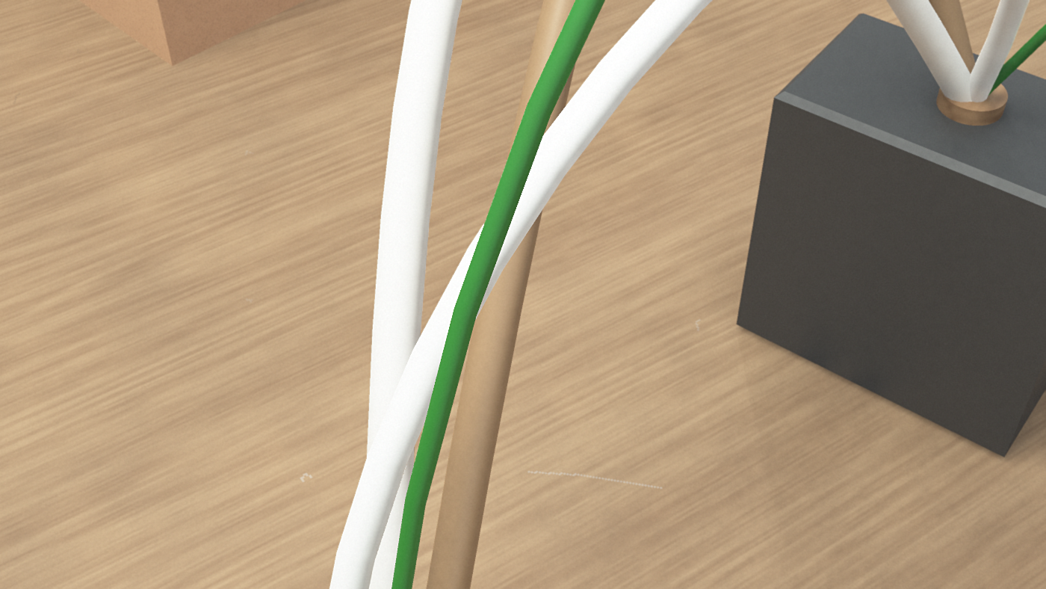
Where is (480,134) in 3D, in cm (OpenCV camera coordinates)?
(-1.7, -6.4, 52.1)

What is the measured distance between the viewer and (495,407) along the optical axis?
9.41 inches

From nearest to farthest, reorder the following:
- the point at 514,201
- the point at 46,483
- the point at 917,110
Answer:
the point at 514,201 < the point at 917,110 < the point at 46,483

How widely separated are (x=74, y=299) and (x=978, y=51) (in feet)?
1.262

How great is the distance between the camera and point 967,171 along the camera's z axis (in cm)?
35.2

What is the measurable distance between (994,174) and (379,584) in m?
0.205

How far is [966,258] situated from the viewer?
0.368 m

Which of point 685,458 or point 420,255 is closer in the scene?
point 420,255

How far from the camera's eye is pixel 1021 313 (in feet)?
1.205

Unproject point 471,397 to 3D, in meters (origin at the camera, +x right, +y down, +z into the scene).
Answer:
(-0.009, 0.019, 0.238)

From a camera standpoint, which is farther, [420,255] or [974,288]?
[974,288]

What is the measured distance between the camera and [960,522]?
0.389 m

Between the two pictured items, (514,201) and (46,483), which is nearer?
(514,201)

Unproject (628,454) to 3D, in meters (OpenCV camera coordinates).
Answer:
(0.033, 0.050, 0.407)

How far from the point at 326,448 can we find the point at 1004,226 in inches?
8.30

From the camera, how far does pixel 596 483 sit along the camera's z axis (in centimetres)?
39.9

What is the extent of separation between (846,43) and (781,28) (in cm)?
18.7

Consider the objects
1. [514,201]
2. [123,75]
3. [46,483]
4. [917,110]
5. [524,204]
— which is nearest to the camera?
[514,201]

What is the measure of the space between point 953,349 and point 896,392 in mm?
31

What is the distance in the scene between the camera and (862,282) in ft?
1.303

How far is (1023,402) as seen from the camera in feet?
1.266

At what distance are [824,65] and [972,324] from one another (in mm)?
87

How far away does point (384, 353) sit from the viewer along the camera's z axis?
0.234 metres
